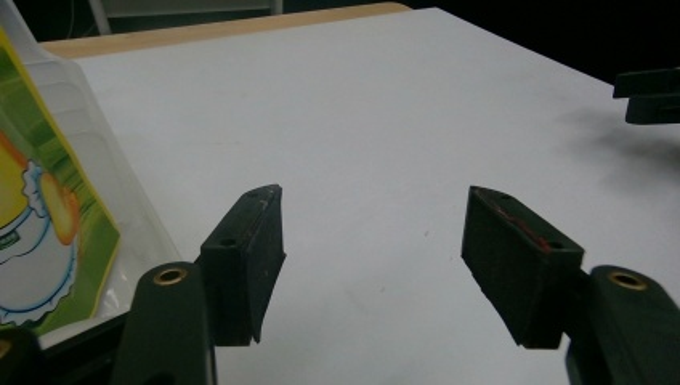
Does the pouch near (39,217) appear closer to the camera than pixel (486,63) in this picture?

Yes.

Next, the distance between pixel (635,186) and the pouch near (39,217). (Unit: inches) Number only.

15.7

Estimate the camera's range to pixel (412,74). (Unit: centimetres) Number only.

38.9

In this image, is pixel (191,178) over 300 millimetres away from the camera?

No.

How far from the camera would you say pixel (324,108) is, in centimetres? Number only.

31.6

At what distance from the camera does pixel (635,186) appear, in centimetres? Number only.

29.3

